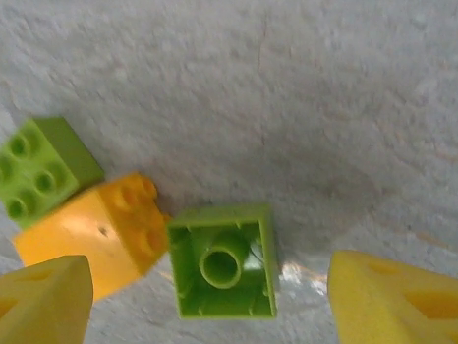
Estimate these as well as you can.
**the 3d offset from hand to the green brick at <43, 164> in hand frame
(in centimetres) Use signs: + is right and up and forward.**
(-5.9, +0.1, +4.9)

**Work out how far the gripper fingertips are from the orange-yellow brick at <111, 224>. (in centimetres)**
3.9

